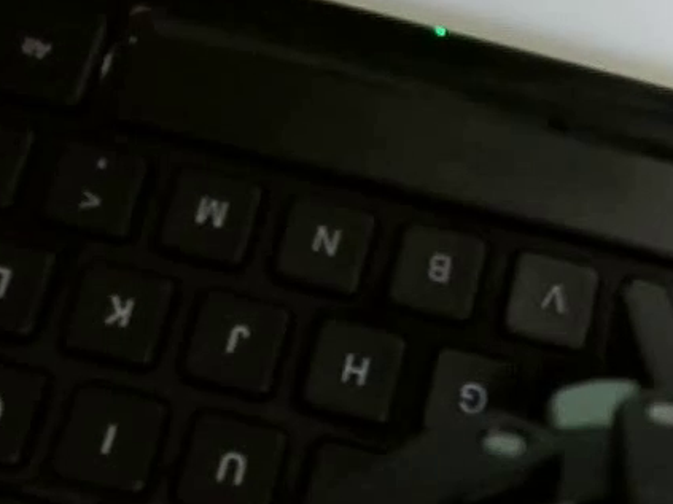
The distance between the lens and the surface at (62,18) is 0.199 meters.
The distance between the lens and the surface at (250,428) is 0.182 meters.
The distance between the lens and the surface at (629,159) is 0.193 meters.
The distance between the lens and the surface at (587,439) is 0.131 meters.
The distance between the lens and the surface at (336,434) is 0.184 meters.
